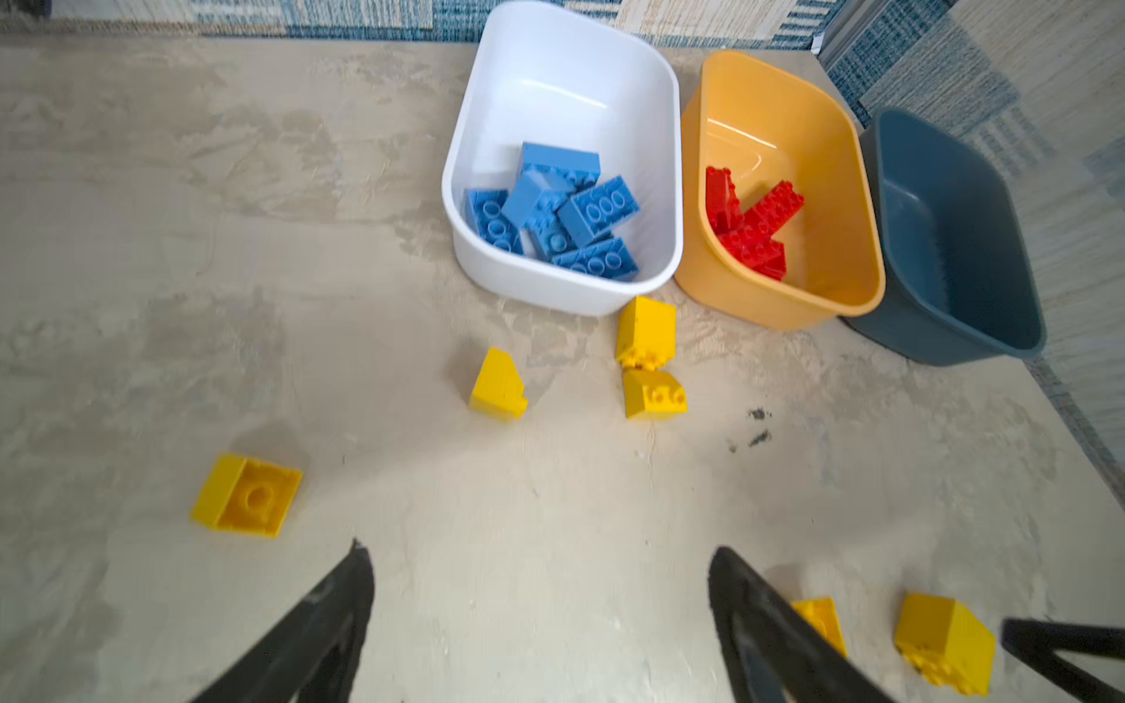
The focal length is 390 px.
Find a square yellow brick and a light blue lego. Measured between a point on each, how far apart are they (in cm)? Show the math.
Square yellow brick: at (943, 640), depth: about 25.2 cm
Light blue lego: at (576, 164), depth: about 31.3 cm
Offset in the image plane: about 38.6 cm
Depth offset = 31.3 - 25.2 = 6.1 cm
Straight-line distance = sqrt(offset in the image plane^2 + depth offset^2) = sqrt(38.6^2 + 6.1^2) = 39.1 cm
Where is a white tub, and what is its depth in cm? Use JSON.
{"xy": [568, 84], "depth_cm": 37.4}
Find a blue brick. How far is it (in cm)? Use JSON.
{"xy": [603, 206], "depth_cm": 30.5}
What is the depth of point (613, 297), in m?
0.259
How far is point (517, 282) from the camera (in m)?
0.259
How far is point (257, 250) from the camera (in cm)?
26.5
